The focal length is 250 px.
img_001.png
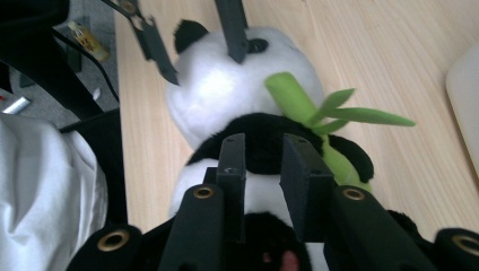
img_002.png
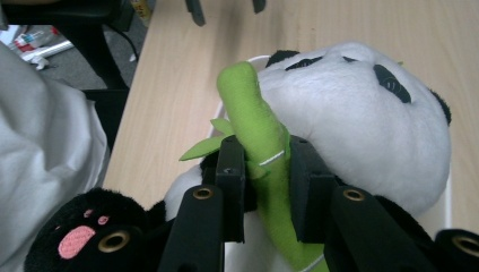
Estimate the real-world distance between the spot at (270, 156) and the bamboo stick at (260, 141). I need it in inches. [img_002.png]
About 0.3 inches
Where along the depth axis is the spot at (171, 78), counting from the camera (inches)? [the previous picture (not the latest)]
About 5.9 inches
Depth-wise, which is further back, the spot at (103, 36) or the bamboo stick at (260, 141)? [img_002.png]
The spot at (103, 36)
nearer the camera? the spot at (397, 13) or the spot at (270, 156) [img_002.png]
The spot at (270, 156)
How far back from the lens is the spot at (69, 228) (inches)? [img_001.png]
About 11.8 inches
